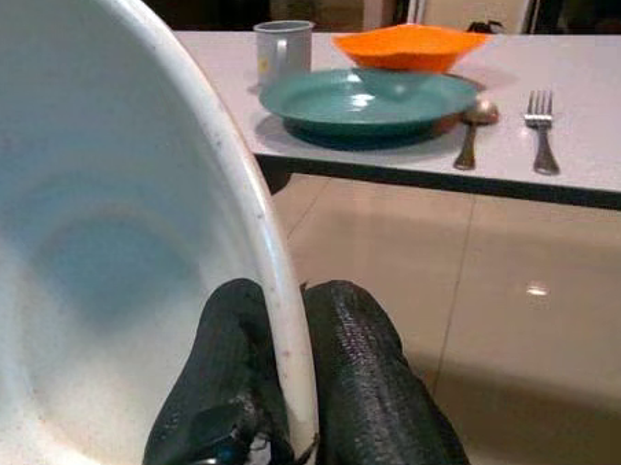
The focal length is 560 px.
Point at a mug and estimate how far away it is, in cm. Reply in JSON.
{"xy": [280, 40], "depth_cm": 74.1}
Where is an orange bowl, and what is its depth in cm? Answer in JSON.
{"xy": [433, 40], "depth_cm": 76.1}
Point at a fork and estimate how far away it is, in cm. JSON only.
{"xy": [537, 118], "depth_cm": 58.3}
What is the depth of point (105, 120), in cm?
10.8
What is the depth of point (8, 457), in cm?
14.0
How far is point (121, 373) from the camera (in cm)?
13.0
